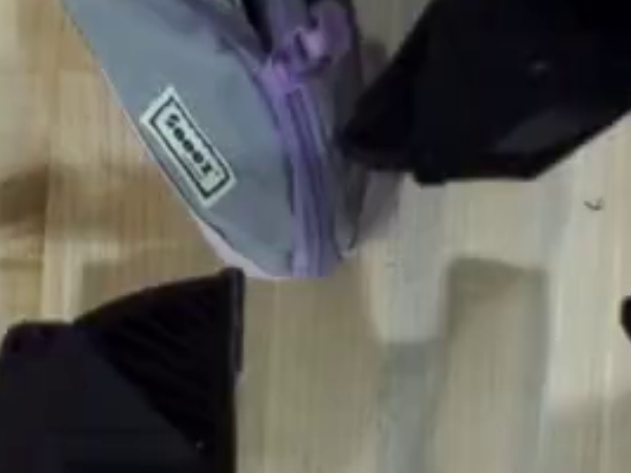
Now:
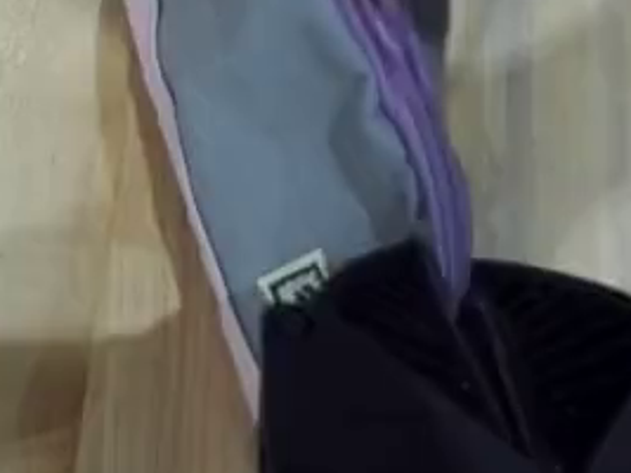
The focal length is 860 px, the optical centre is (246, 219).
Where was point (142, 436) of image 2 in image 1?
[93, 220]
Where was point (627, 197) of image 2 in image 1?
out of view
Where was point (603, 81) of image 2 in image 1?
out of view
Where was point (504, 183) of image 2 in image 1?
out of view
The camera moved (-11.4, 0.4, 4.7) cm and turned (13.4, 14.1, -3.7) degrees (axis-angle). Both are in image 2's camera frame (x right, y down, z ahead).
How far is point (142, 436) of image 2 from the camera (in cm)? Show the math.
Same point in image 1: (93, 220)
Lens distortion: small
Without the rotation = (93, 220) rotated by (-13.4, -14.1, 3.7) degrees = (-156, 416)
Parallax in x = -156 - 142 = -298 px
Pixels from centre = -156 - 246 = -402 px
Depth = (focal length * move right - pixels from centre * move ahead) / parallax = (860 * (-11.4) - (-402) * 4.7) / (-298) = (-9804 - (-1889.4)) / (-298) = -7914.6 / (-298) = 26.6 cm
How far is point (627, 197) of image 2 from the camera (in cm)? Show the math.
Same point in image 1: out of view, so can't triangulate
Depth ~ 35.7 cm
